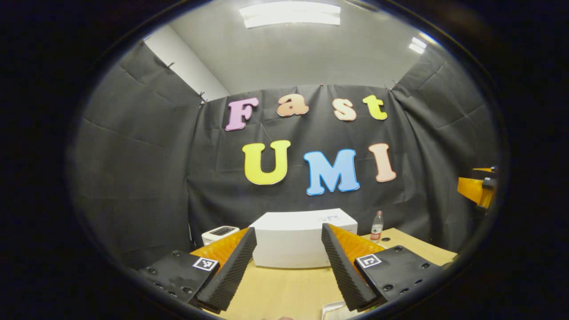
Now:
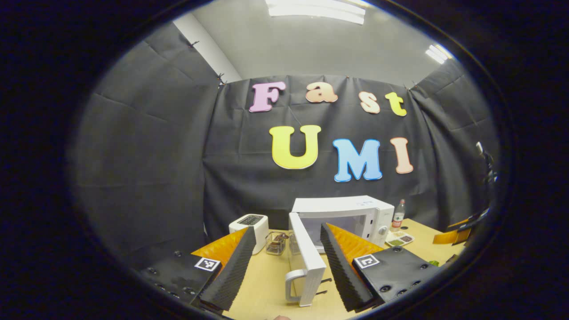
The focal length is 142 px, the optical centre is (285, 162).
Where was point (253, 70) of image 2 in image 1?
[237, 84]
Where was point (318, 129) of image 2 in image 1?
[288, 143]
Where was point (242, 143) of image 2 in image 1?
[219, 161]
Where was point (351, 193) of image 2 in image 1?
[324, 206]
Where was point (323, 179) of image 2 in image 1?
[296, 193]
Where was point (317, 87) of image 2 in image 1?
[288, 100]
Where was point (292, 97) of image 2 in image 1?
[264, 112]
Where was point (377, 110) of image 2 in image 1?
[352, 117]
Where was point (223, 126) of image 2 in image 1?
[202, 145]
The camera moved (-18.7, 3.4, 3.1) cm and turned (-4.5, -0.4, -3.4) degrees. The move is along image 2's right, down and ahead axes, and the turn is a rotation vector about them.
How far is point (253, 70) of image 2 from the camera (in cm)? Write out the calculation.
Same point in image 1: (237, 84)
Lens distortion: too large to triangulate
Depth ≈ 219.1 cm
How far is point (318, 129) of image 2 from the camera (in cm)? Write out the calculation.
Same point in image 1: (288, 143)
Lens distortion: too large to triangulate
Depth ≈ 93.2 cm
